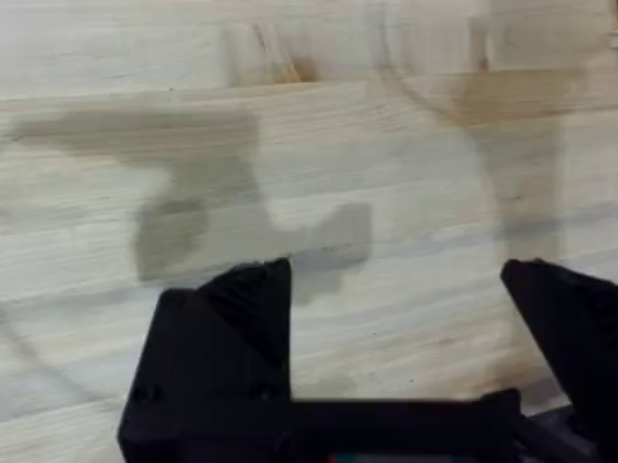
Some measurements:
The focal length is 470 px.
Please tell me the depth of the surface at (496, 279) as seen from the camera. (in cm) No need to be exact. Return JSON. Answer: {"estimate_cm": 47}
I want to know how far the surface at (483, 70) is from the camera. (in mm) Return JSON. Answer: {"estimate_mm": 432}
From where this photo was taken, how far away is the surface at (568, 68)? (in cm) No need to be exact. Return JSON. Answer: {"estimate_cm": 46}
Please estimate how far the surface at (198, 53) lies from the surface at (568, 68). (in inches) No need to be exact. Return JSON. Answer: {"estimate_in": 14}
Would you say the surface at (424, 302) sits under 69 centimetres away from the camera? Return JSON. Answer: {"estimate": true}
